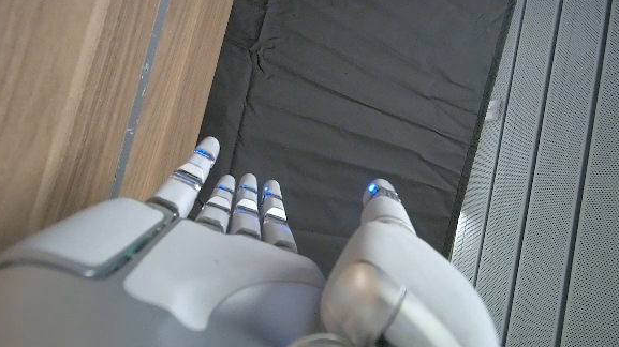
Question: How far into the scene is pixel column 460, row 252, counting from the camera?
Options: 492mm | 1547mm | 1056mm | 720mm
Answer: 1547mm

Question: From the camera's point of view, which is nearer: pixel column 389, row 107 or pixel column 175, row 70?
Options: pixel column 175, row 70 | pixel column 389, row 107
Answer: pixel column 175, row 70

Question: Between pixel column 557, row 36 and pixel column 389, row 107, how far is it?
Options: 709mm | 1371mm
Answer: 1371mm

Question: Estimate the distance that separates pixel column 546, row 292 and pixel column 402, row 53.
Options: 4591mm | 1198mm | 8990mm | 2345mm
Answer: 1198mm

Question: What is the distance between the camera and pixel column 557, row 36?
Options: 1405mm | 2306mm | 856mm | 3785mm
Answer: 1405mm

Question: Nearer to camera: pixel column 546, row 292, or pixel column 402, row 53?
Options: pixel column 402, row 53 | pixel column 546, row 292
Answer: pixel column 402, row 53

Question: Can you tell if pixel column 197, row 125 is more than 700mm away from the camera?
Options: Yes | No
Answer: No

